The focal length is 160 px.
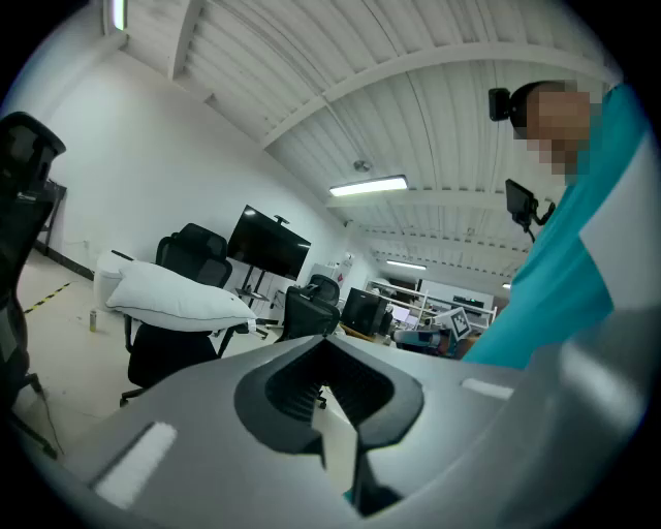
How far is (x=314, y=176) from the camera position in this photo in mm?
2661

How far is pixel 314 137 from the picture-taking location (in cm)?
181.9

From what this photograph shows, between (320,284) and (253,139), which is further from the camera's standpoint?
(253,139)

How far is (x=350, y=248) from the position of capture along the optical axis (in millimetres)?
3913

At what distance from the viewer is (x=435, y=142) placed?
124.4cm

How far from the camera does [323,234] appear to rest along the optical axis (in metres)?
3.459

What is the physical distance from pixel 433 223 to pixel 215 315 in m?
3.421

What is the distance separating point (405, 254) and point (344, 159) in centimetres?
354.4

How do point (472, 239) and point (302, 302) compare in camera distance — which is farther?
point (472, 239)

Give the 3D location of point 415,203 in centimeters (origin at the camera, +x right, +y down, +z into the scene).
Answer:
(131.5, -89.9, 205.9)

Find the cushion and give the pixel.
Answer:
(177, 294)

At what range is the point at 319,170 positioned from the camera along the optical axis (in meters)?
2.477

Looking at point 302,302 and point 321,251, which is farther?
point 321,251

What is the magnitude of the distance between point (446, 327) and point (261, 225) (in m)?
2.150

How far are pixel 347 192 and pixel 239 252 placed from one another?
172.2cm

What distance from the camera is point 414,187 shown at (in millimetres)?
2042

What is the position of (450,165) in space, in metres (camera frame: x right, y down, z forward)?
(1.497, -1.185, 1.414)

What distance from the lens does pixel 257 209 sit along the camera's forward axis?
2.272 meters
